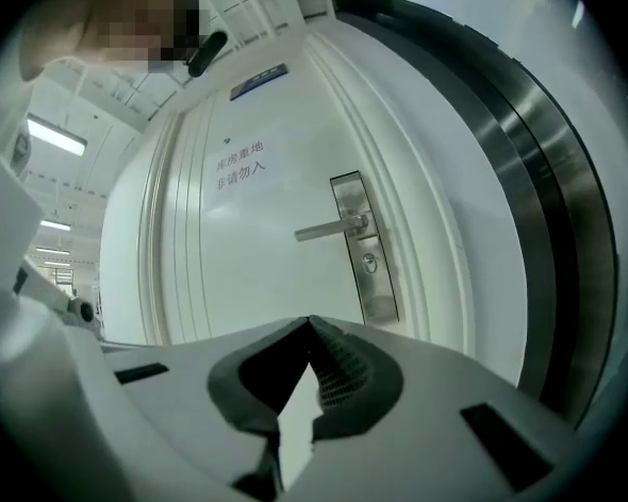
Say which is nearer to the lens: point (419, 321) or point (329, 216). Answer in JSON.
Answer: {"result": "point (419, 321)"}
For this photo, is point (279, 107) or point (438, 146) closer to the camera? Answer in JSON.
Answer: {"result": "point (438, 146)"}
Which is the closer of the two, point (296, 212) or point (373, 160)? Answer in JSON.
Answer: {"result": "point (373, 160)"}
Roughly how far is point (438, 146) from point (419, 321) in the actual scene (metres)? Answer in JSON.
Answer: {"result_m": 0.364}
Tell me how far into the scene point (337, 269) sits, measured from the camera. In metres, please. Answer in JSON.
Answer: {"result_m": 0.331}
